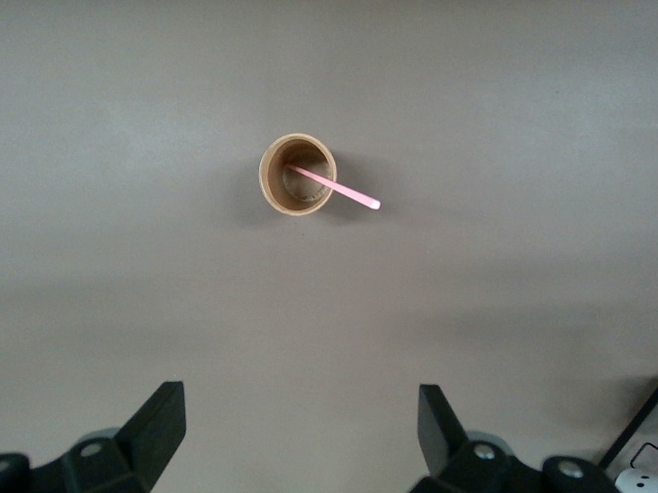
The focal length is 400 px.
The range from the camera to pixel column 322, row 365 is 57.4 cm.
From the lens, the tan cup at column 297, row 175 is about 52.7 cm away.
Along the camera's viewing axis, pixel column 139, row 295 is 56.5 cm out.
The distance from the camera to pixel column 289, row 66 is 50.8 cm.
